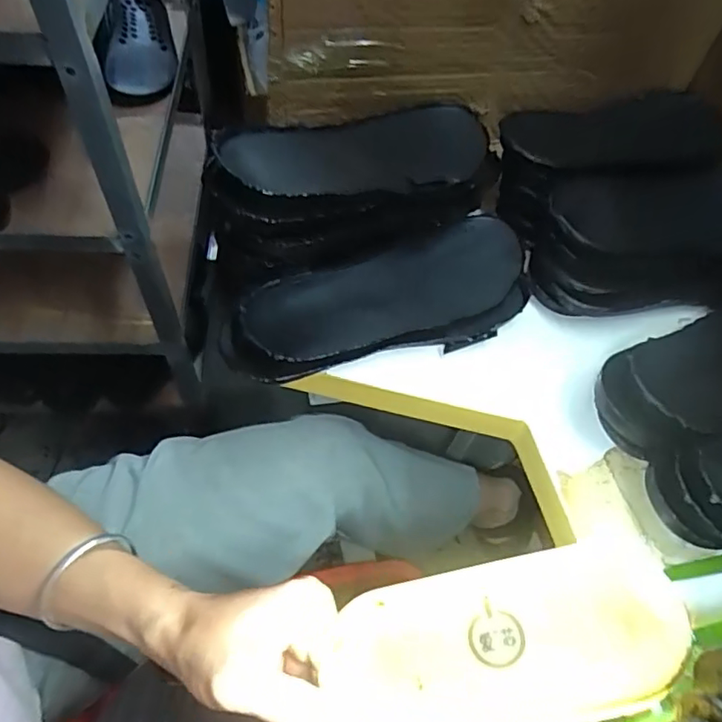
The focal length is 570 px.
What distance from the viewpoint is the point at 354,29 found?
21.29 inches

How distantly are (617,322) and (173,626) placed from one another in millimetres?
446

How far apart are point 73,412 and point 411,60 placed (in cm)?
82.3

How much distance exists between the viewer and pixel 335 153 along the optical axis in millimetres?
490

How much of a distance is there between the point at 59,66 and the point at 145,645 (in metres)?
0.49

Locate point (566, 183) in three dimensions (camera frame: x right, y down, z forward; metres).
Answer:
(0.190, -0.164, 0.525)

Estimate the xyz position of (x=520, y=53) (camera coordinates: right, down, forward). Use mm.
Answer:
(166, -320, 593)

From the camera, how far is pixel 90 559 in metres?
0.33

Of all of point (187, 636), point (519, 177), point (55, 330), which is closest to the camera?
point (187, 636)

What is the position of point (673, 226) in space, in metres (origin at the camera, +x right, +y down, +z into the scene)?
(0.295, -0.127, 0.537)

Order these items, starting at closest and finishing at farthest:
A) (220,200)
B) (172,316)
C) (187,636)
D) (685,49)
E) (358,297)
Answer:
1. (187,636)
2. (220,200)
3. (358,297)
4. (685,49)
5. (172,316)

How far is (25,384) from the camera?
987 mm

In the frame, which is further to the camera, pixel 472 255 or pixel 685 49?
pixel 685 49

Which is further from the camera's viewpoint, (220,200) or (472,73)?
(472,73)

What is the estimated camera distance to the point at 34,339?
35.13 inches

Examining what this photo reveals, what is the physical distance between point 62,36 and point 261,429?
1.293 feet

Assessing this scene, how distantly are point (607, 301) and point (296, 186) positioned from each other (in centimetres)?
29.6

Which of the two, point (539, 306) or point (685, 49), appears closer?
point (539, 306)

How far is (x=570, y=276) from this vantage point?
0.51 m

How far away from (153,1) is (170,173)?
0.28m

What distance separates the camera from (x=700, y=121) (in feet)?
2.03

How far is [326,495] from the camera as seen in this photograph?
22.52 inches

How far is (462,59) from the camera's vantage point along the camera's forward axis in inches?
23.11
